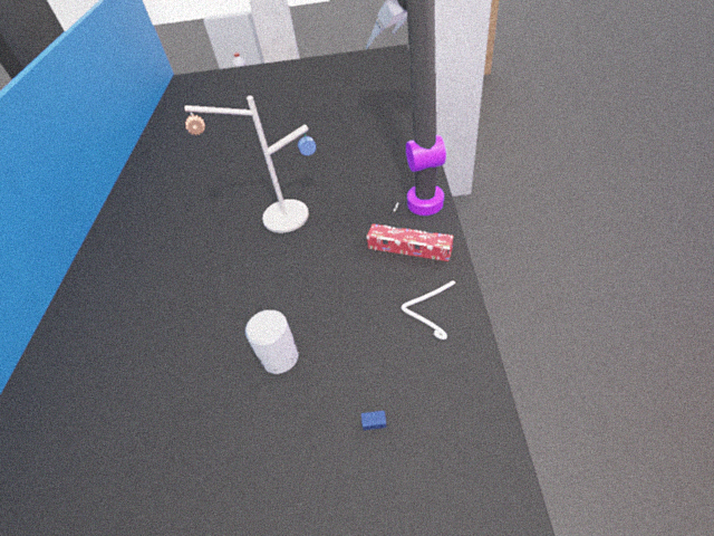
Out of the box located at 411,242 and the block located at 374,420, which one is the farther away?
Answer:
The box
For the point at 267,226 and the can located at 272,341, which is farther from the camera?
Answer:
The point at 267,226
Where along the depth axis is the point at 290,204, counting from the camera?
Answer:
About 115.1 cm
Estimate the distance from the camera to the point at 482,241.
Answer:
About 200.5 cm
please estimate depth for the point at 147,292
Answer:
About 101.6 cm
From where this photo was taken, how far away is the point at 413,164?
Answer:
About 98.9 cm
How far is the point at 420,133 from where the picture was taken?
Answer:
About 94.6 cm
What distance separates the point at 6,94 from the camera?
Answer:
About 96.4 cm
